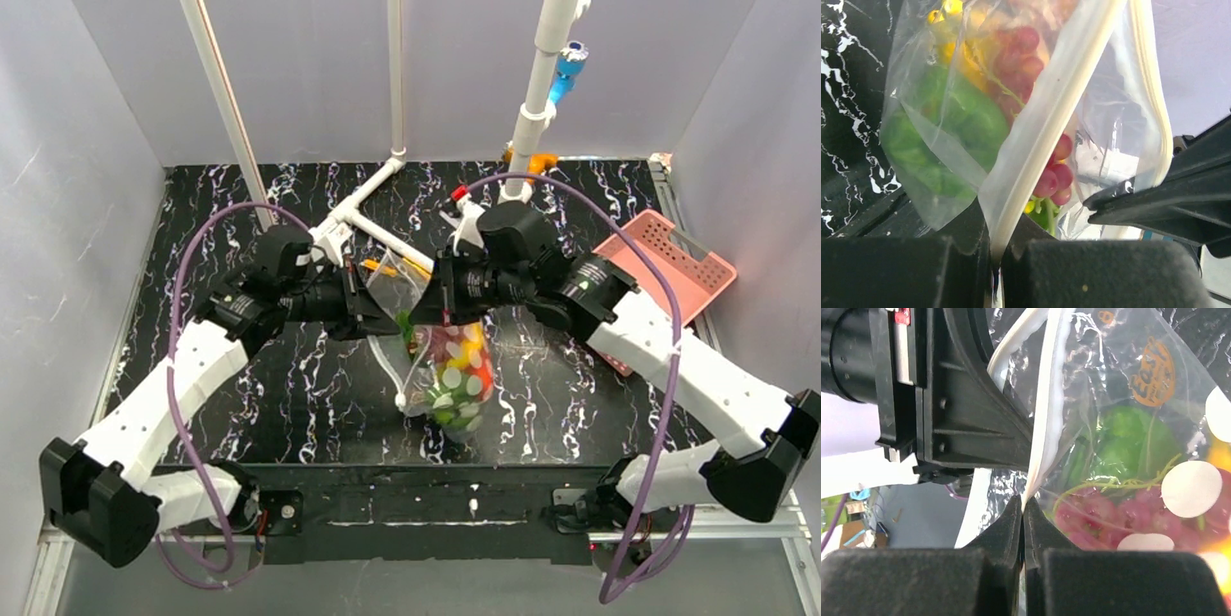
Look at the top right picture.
the surface at (1194,54) depth from viewpoint: 24 inches
point-to-point distance the surface at (1189,128)–the surface at (1183,224): 24 inches
the surface at (936,253) / the surface at (870,104) distance: 13 inches
the surface at (1183,224) z-depth: 6 inches
farther object (the surface at (1189,128) | the surface at (936,253)): The surface at (1189,128)
est. distance the surface at (1194,54) to the surface at (885,29): 24 inches
the surface at (849,176) depth from viewpoint: 12 inches
the surface at (870,104) depth estimate: 12 inches
